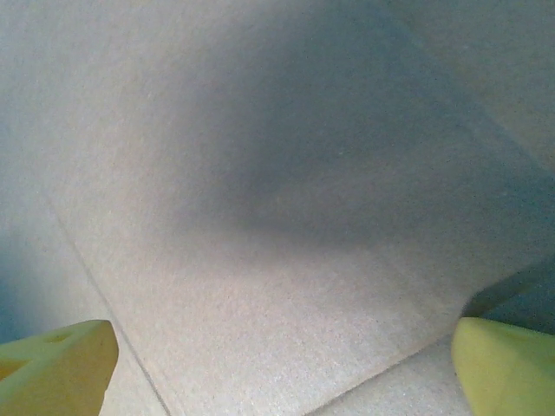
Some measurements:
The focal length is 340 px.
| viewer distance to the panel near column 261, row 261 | 12cm |
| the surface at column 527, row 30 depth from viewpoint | 8cm |
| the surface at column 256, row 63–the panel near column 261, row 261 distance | 7cm |
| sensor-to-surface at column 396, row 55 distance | 10cm |
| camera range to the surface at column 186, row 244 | 14cm |
